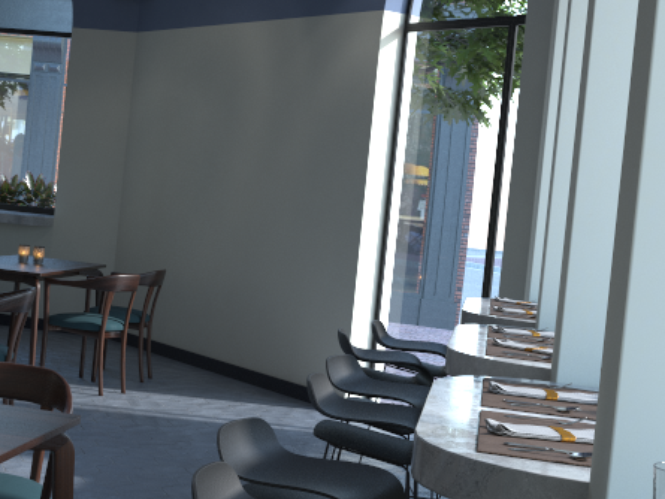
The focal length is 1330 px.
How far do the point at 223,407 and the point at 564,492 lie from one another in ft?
21.2

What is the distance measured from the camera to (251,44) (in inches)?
392

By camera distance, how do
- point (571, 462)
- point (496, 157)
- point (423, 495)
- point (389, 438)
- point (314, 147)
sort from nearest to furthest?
point (571, 462) < point (389, 438) < point (423, 495) < point (496, 157) < point (314, 147)

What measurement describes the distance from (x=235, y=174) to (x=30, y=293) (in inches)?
139

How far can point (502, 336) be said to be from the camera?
4576 millimetres

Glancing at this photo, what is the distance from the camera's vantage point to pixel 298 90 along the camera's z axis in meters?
9.46

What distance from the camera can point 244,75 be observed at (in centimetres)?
1002

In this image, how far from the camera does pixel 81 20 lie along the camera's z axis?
37.5ft

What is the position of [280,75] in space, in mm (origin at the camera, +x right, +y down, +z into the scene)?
(-383, -1271, 9643)

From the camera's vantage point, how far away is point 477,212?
8286mm

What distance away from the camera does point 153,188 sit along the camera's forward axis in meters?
11.0

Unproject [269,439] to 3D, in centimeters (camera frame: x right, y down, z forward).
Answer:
(-16, 48, 338)

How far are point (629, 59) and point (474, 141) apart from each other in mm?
4885

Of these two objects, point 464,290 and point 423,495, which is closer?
point 423,495

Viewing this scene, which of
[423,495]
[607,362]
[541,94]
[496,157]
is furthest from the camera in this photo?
[496,157]

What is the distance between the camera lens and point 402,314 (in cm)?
878

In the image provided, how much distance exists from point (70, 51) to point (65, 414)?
327 inches

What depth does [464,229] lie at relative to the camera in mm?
8374

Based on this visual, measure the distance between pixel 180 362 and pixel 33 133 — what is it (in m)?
2.95

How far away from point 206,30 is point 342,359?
6067mm

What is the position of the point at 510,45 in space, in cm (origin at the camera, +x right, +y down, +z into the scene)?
(107, -124, 811)

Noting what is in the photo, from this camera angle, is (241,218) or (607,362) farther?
(241,218)
